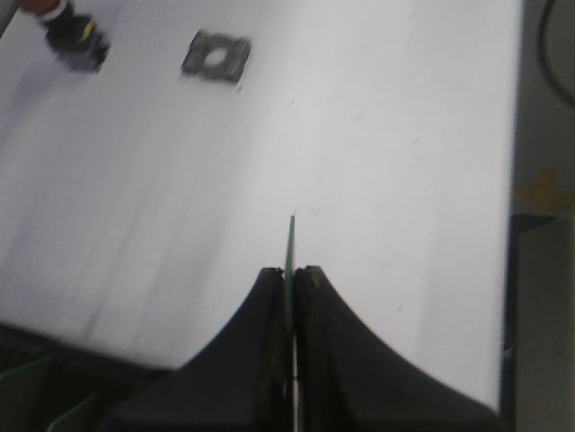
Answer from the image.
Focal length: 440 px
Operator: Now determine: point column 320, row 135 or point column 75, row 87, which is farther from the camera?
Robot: point column 75, row 87
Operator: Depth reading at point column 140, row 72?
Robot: ~39.7 cm
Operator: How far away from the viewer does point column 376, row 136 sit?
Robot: ~33.2 cm
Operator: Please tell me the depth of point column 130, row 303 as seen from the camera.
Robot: ~31.1 cm
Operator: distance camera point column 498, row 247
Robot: ~28.5 cm
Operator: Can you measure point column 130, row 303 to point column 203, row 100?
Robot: ~17.3 cm
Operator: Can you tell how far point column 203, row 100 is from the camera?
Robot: ~37.3 cm
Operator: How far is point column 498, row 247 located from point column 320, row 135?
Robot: ~14.7 cm
